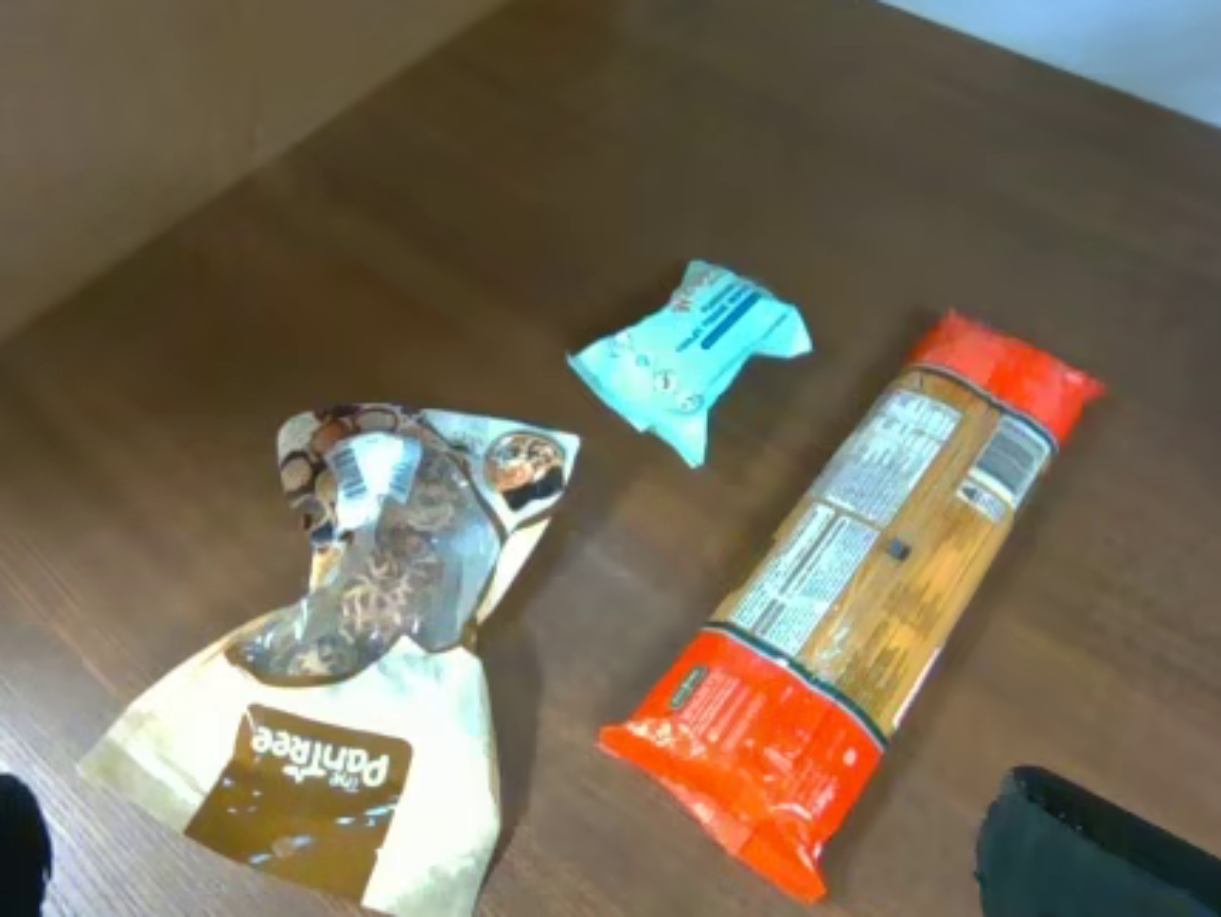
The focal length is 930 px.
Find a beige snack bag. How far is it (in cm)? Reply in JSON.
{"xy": [299, 750], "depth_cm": 35.4}
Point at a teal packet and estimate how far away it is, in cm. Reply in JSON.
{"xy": [660, 370], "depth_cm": 43.9}
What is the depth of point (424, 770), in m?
0.36
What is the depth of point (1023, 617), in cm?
41.4
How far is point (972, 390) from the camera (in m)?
0.44
